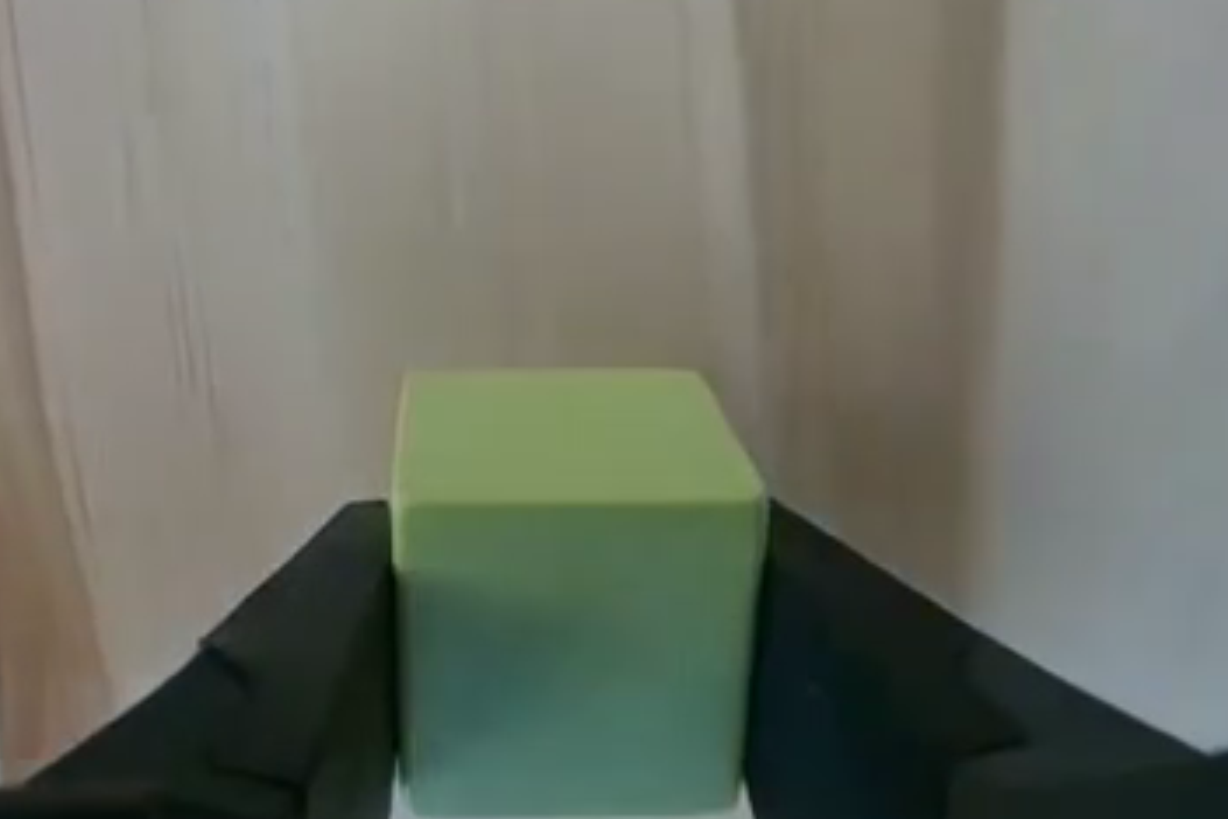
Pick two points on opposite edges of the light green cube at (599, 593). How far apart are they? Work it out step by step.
True size ≈ 2.8 cm
Edges: (397, 593), (757, 593)
Size in pixels = 757 − 397 = 360 px
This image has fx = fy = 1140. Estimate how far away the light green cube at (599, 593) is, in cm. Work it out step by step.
Distance = focal length × true size ÷ size in pixels = 1140 × 2.8 ÷ 360 = 8.9 cm
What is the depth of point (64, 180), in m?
0.13
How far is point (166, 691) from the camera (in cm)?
6.9
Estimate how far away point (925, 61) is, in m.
0.13
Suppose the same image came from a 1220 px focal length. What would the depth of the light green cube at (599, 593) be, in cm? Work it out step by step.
Distance = focal length × true size ÷ size in pixels = 1220 × 2.8 ÷ 360 = 9.5 cm
